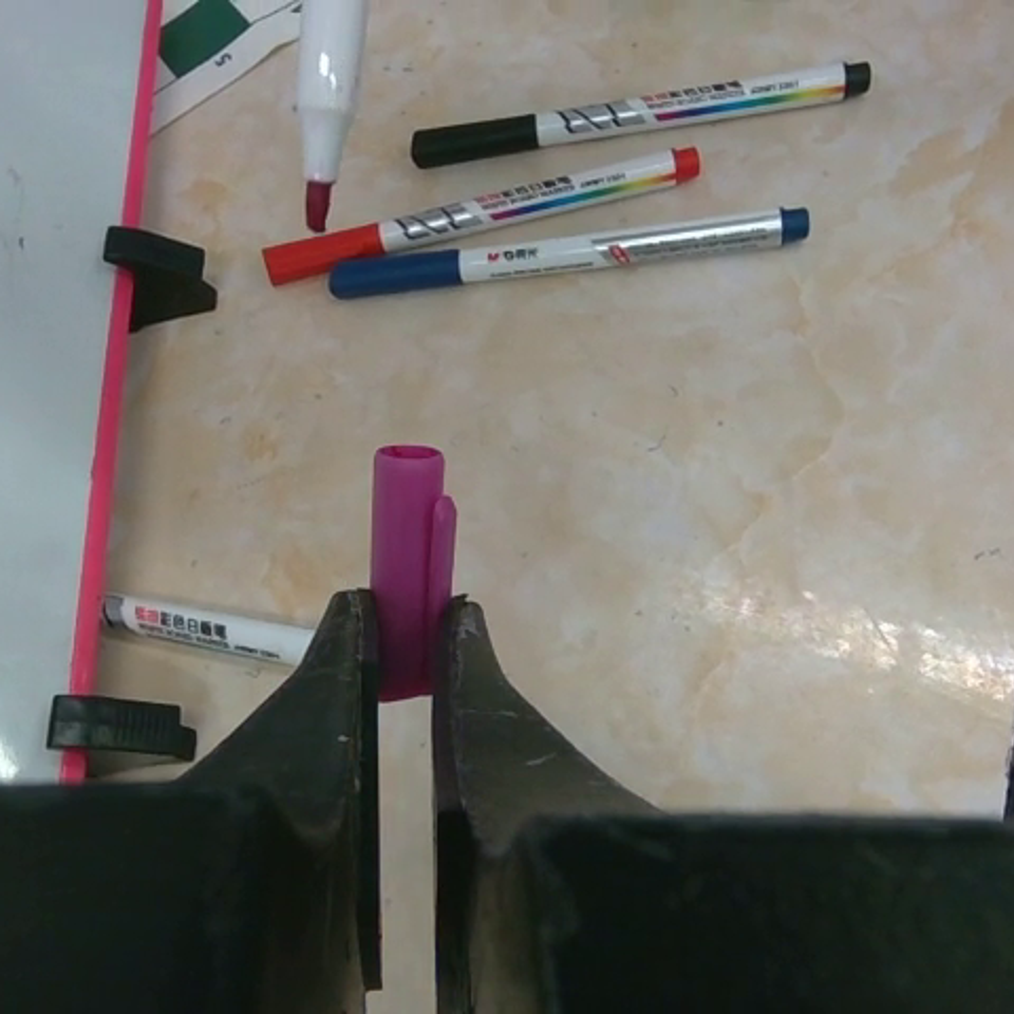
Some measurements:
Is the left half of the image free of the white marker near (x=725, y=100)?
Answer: Yes.
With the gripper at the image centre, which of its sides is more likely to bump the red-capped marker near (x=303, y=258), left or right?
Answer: Left.
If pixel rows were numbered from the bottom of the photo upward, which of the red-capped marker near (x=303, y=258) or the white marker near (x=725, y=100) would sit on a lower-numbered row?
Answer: The red-capped marker.
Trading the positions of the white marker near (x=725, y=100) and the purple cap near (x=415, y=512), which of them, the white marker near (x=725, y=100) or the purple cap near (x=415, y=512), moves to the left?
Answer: The white marker.
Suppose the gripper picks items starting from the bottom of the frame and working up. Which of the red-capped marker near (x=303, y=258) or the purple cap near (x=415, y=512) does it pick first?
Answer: The purple cap.
